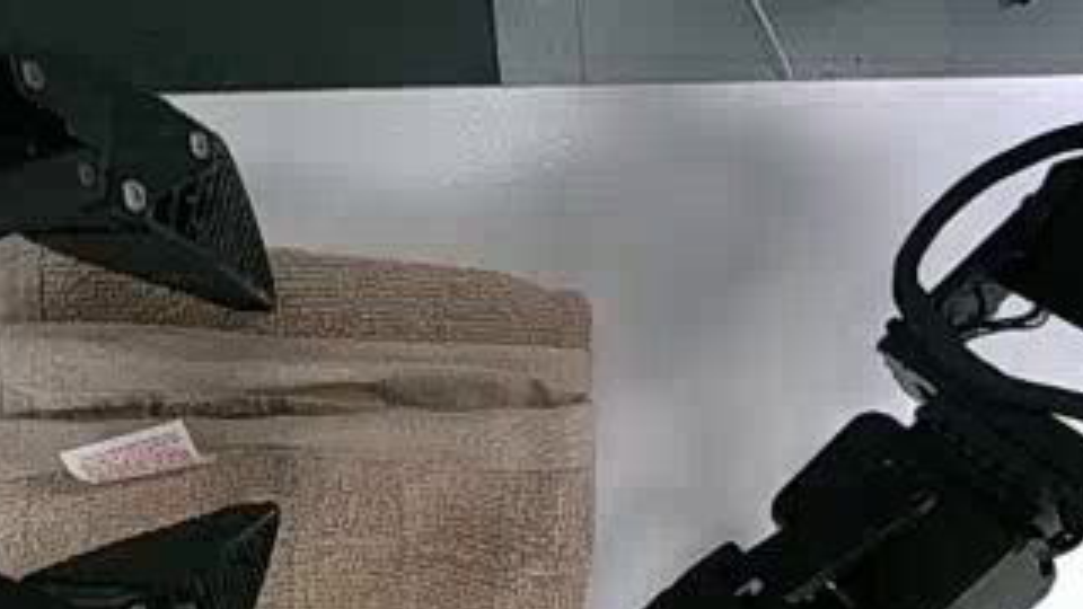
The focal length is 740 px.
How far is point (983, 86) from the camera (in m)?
0.330
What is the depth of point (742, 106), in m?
0.282
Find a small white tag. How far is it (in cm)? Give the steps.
Position in the image: (153, 451)
Opposite edges: (72, 472), (190, 442)
Size in the image = √((190 − 72)² + (472 − 442)²) = 122 px
True size ≈ 3.1 cm
Depth = focal length × true size ÷ size in the image = 740 × 3.1 ÷ 122 = 18.8 cm
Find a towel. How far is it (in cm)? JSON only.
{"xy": [401, 427], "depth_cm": 22.0}
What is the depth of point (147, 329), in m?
0.198
